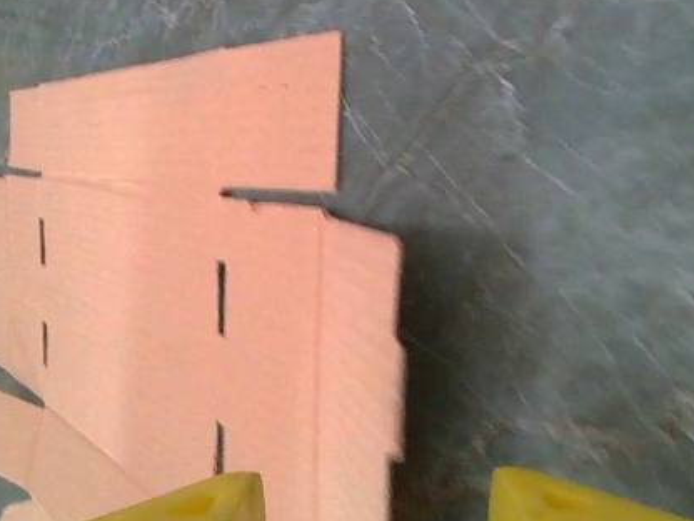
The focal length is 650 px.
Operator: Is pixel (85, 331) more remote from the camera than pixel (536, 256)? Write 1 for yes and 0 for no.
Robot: 1
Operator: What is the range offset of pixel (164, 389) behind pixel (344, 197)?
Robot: About 0.066 m
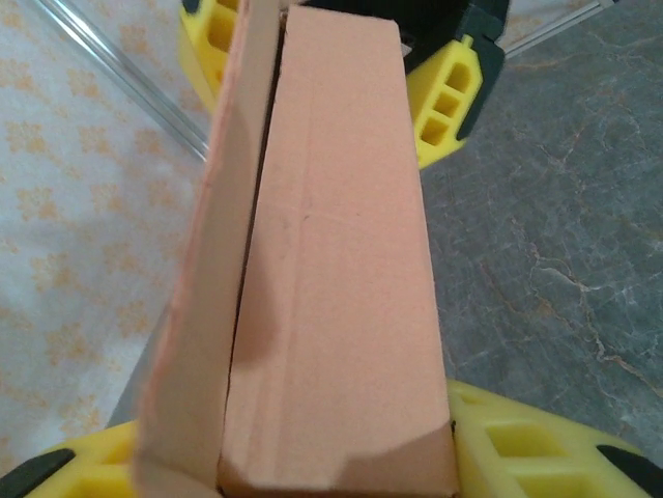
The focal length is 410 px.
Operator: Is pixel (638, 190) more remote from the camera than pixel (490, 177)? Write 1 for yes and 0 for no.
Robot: 0
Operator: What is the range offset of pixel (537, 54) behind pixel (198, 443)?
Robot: About 0.394 m
